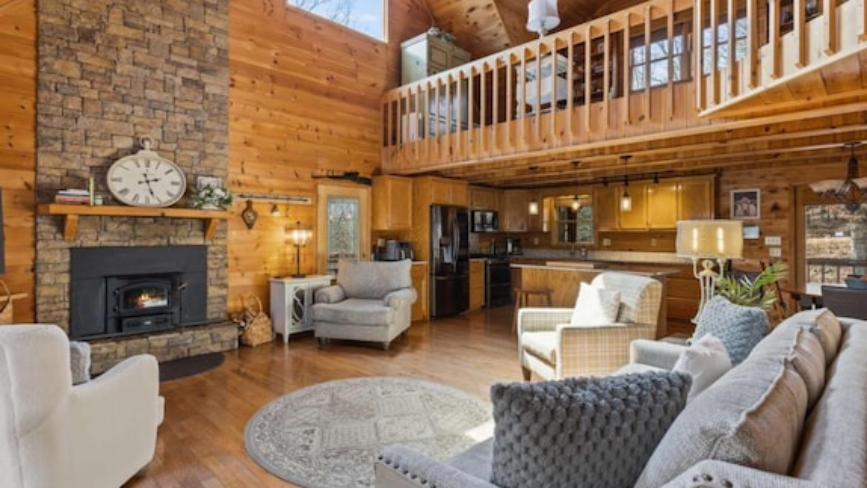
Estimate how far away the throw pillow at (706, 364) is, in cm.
161.7
